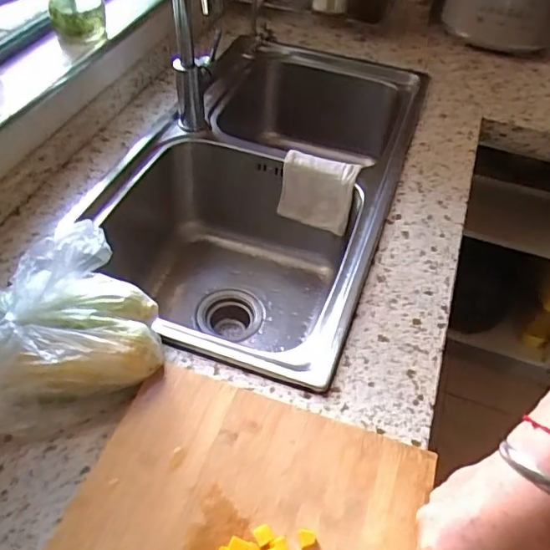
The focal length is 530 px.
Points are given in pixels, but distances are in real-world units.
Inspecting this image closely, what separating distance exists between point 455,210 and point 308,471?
468 mm

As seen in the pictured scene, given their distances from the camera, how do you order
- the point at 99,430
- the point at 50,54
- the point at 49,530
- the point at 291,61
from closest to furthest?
the point at 49,530 < the point at 99,430 < the point at 50,54 < the point at 291,61

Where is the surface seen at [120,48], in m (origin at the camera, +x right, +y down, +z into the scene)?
(-0.250, -0.368, 0.867)

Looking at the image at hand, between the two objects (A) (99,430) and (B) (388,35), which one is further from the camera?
(B) (388,35)

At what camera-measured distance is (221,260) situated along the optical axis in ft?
3.23

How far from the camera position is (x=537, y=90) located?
107.2cm

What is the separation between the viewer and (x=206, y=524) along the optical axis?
0.45m

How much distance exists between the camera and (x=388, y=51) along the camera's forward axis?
110.8 centimetres

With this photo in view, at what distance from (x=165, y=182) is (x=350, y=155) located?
442 mm

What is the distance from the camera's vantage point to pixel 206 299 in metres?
0.90

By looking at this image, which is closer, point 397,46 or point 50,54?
point 50,54

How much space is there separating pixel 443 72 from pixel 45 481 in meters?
0.99

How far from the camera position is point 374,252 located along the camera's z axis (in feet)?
2.34

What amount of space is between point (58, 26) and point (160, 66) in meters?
0.22

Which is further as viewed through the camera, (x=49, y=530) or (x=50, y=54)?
(x=50, y=54)

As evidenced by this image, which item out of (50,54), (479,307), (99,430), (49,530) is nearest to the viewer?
(49,530)

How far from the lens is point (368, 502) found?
0.47m

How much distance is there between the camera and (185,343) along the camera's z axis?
23.47 inches

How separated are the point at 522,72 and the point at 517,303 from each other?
1.825 feet

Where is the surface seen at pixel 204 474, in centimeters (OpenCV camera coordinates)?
(-6.3, 17.8, 47.7)

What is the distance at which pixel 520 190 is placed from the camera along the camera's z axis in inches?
52.04

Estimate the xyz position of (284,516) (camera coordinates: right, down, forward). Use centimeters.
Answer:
(0.8, 20.8, 46.0)

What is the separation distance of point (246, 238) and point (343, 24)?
20.65 inches
